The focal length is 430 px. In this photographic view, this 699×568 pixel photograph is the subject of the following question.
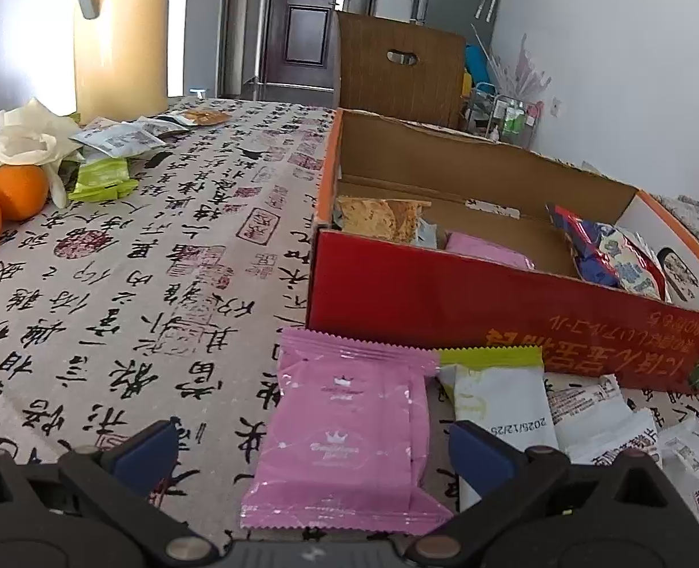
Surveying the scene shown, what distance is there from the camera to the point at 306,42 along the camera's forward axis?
414.0 cm

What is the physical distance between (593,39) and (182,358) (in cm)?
196.8

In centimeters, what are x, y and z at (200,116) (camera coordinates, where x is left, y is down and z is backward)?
(18.7, -22.0, -49.8)

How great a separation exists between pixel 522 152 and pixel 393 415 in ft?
1.015

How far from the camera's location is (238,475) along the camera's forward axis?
0.503 ft

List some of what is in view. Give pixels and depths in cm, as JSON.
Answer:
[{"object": "pink packet", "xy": [347, 430], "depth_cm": 15.6}]

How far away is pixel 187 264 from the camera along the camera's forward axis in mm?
259

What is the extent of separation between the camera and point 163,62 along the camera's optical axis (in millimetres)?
504

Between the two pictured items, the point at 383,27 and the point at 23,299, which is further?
the point at 383,27

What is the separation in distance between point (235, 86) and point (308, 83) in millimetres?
1041

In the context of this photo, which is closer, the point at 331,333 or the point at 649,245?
the point at 331,333

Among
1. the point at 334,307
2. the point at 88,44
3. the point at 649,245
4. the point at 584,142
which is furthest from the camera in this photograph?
the point at 584,142

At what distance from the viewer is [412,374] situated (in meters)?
0.184

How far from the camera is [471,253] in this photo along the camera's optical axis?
0.284m

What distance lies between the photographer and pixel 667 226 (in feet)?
1.080

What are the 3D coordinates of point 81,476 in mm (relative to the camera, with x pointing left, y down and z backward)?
(54, 39, -68)

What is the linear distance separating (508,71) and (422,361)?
8.821 ft

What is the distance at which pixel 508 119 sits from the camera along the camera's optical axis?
185.8cm
